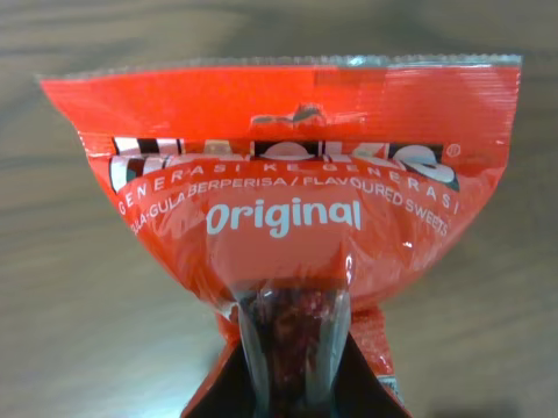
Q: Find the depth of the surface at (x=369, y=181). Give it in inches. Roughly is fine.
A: 3
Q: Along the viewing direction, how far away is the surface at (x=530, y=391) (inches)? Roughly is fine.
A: 7
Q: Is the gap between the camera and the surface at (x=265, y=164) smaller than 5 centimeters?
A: No
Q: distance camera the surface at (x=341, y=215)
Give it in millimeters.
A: 83
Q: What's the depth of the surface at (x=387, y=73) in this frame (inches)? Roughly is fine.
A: 3
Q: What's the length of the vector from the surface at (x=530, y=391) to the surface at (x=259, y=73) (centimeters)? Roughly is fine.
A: 19
